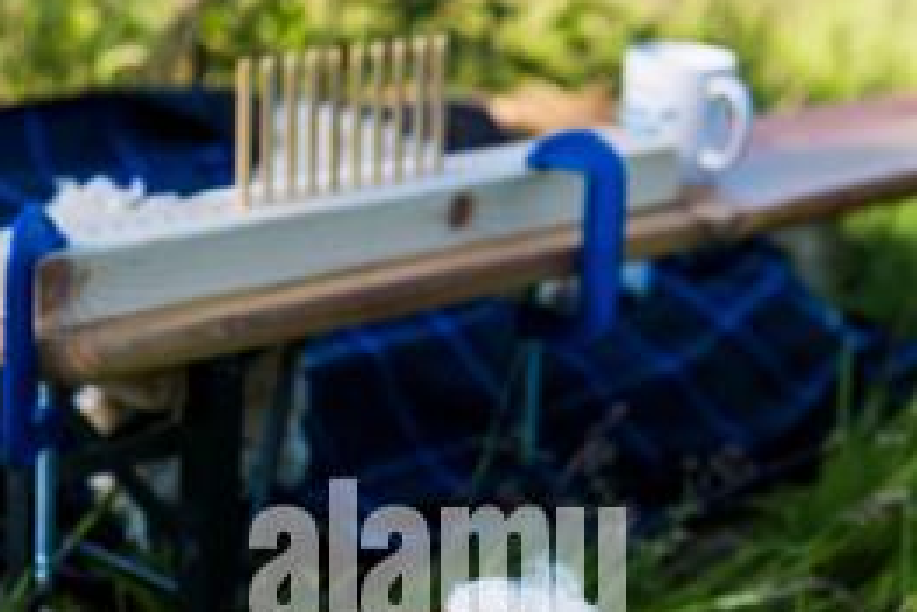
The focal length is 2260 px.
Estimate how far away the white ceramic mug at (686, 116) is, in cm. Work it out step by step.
Edges: (699, 42), (699, 175)
Physical span ~ 18.1 cm
Span in the image = 175 - 42 = 133 px
Distance from the camera = focal length * physical span / span in the image = 2260 * 18.1 / 133 = 307.6 cm
